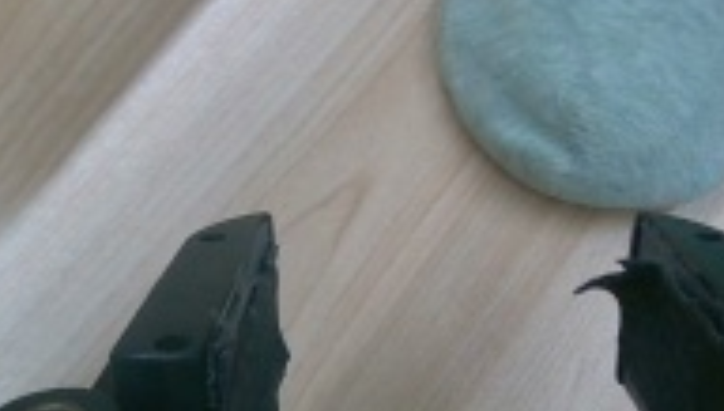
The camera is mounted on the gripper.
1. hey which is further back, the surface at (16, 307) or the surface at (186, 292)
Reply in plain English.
The surface at (16, 307) is further.
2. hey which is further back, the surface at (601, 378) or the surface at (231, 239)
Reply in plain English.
The surface at (601, 378) is further.
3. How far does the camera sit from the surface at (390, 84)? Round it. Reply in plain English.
Depth: 17cm.
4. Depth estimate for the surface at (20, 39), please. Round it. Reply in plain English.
Looks like 17cm.
